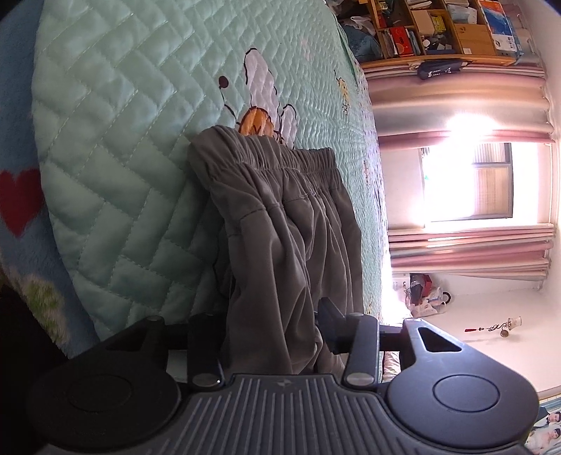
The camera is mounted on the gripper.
Operator: Need depth of the green quilted bed at column 123, row 122 from the camera. Answer in cm. Digits only.
Robot: 7.5
Operator: Which is farther out, the spot at column 460, row 299 or the spot at column 115, row 208?
Robot: spot at column 460, row 299
Operator: Please report the distance between the lens and the spot at column 422, row 277. Answer in cm. Digits only.
Robot: 240.7
Operator: Straight-line distance, the spot at column 460, row 54 to the green quilted bed at column 123, row 122? Answer in cm. Digits only.
Robot: 240.2
